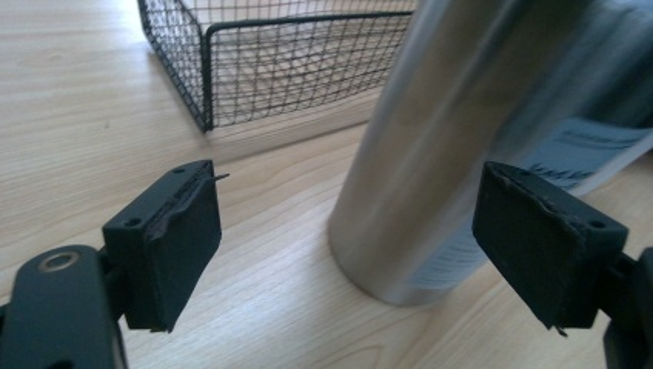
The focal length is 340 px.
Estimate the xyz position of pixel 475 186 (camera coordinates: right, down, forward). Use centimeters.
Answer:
(5.2, 0.1, 11.8)

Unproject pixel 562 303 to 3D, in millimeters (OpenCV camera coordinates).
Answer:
(50, 25, 70)

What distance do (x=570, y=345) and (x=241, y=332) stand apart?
190 mm

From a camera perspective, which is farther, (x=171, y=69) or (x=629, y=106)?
(x=171, y=69)

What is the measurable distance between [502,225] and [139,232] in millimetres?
86

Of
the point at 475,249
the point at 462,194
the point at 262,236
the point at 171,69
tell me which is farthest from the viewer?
the point at 171,69

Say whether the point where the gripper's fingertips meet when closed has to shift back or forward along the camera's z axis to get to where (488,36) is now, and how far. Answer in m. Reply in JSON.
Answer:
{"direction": "back", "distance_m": 0.020}

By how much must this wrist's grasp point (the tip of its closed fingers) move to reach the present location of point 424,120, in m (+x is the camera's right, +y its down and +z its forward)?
(0.024, -0.024, 0.005)

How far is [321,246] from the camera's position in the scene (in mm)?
205

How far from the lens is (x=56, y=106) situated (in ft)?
0.755

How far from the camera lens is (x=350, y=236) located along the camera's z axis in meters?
0.178

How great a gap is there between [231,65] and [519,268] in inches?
11.26

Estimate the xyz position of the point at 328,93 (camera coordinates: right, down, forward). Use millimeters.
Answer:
(2, -85, 309)

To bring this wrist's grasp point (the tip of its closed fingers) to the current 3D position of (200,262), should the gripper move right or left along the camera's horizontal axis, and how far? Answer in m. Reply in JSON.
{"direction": "left", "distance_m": 0.044}

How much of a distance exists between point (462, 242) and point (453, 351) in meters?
0.078

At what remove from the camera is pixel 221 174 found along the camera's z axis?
0.731 ft

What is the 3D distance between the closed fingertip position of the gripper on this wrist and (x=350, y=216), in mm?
64

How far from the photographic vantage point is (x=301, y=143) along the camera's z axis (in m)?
0.258

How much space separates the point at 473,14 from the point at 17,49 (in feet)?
1.083

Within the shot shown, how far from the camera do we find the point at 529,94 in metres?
0.092

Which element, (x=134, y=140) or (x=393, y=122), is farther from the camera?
(x=134, y=140)

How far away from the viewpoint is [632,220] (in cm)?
28.3

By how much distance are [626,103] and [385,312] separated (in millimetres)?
144

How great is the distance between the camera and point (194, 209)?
0.085 metres

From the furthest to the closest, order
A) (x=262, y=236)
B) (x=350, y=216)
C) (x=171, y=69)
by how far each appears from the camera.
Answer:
(x=171, y=69) > (x=262, y=236) > (x=350, y=216)

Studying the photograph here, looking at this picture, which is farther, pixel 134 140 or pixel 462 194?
pixel 134 140

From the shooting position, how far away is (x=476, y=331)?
0.190m
